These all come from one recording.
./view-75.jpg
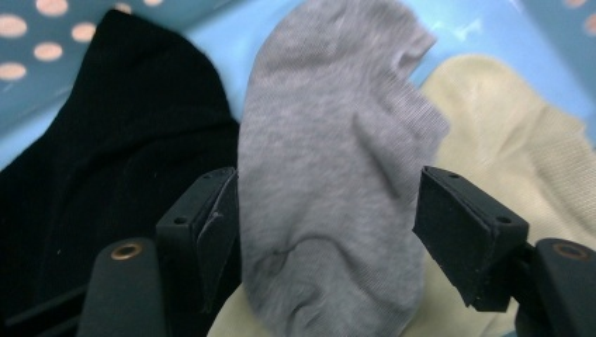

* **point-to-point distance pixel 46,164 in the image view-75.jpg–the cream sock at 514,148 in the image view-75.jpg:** 19.4 cm
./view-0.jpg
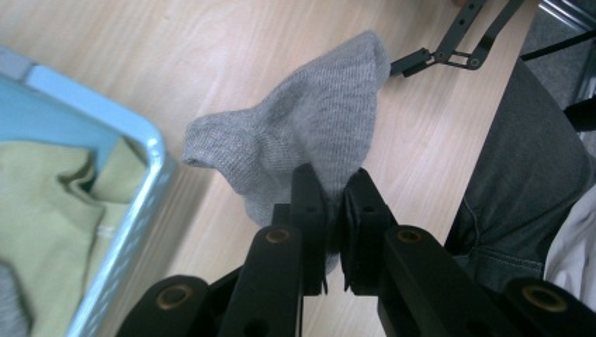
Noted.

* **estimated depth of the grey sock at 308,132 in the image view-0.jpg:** 10.5 cm
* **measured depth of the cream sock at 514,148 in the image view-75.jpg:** 13.2 cm
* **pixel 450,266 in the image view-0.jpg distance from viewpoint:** 6.1 cm
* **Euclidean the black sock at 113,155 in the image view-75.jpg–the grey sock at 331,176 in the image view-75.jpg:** 8.4 cm
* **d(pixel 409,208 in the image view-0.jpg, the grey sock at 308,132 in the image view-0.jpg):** 18.6 cm
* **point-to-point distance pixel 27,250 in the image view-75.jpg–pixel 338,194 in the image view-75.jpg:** 12.1 cm
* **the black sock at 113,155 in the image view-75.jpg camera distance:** 11.3 cm
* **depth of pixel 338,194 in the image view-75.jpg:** 12.4 cm
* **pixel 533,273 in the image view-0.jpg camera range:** 37.1 cm
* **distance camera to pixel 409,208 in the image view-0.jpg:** 26.0 cm
